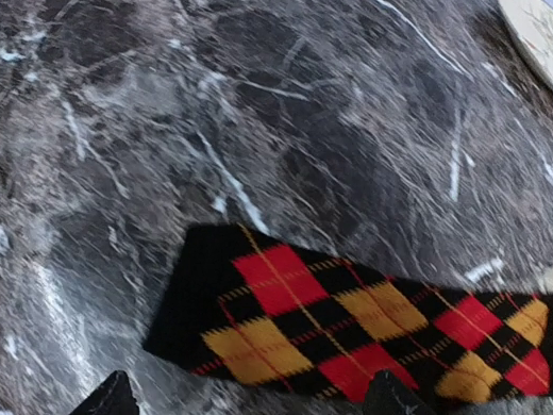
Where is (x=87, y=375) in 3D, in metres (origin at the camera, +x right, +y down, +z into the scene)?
(-0.095, 0.085, 0.154)

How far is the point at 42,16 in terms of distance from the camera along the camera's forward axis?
0.724ft

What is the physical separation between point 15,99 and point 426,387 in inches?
12.47

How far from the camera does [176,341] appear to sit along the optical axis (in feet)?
0.558

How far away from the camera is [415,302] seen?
19.9 centimetres

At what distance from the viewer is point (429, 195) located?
0.758 feet

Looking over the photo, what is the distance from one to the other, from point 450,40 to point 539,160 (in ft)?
0.452

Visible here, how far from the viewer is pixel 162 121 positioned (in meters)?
0.209

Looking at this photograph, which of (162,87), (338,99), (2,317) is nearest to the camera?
(2,317)

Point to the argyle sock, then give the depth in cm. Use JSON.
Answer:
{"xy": [365, 320], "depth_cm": 18.9}

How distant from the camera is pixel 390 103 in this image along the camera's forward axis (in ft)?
0.822

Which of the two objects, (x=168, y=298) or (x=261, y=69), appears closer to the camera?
(x=168, y=298)

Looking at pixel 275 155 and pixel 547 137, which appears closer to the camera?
pixel 275 155

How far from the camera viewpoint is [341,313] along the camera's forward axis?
0.188 metres

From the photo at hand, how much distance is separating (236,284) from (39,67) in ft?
0.663

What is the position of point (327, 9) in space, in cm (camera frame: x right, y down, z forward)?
(4.5, -16.6, 27.4)

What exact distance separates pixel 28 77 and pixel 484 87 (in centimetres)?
37.2

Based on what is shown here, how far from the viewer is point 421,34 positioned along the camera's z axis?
29.1cm
